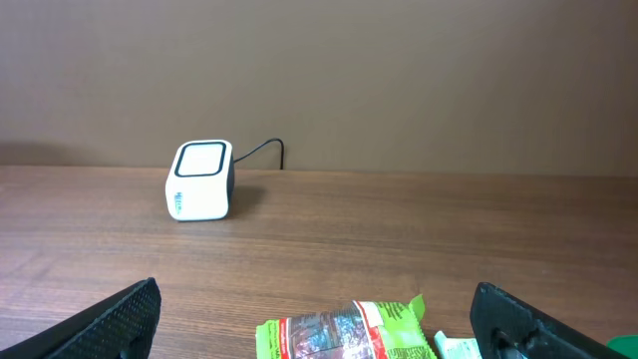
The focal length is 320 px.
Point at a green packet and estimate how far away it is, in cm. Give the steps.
Position in the image: (371, 330)
Edges: (257, 327), (420, 327)
Apparent span = 420 - 257 = 163 px
Physical span ≈ 13.2 cm
Depth = focal length · physical span / apparent span = 320 · 13.2 / 163 = 25.9 cm
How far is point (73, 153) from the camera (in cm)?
69.5
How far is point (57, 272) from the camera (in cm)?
38.6
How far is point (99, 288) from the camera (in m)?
0.36
